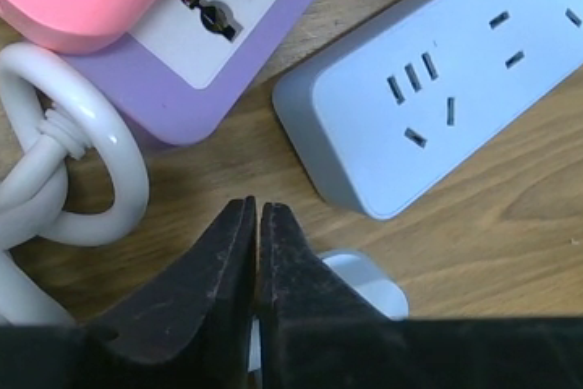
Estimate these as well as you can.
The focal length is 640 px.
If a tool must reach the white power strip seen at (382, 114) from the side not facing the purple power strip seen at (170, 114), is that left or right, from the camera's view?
Right.

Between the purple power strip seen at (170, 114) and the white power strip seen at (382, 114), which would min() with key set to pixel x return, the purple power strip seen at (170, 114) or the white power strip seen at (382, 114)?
The purple power strip.

